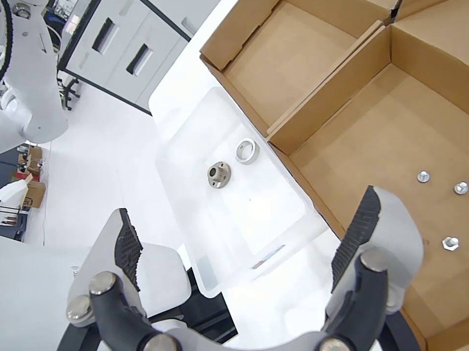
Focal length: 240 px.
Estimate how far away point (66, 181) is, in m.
3.300
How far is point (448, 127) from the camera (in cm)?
27.2
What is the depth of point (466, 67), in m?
0.221
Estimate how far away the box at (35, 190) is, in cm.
391.1
